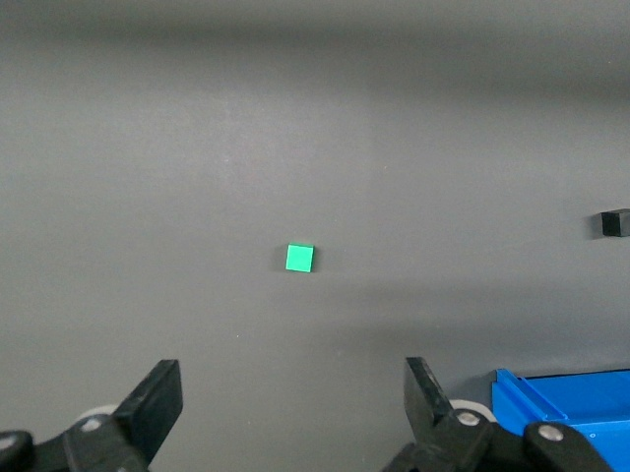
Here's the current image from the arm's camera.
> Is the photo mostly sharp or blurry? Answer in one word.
Sharp
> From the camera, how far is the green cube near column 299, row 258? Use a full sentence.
In camera coordinates, the green cube near column 299, row 258 has a depth of 0.561 metres.
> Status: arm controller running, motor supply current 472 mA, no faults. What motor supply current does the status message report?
472 mA
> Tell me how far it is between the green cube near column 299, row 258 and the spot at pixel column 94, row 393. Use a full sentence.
A straight line from the green cube near column 299, row 258 to the spot at pixel column 94, row 393 would be 0.393 metres long.
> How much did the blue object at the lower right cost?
I can't tell its price from the photo.
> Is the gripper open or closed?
It is open.
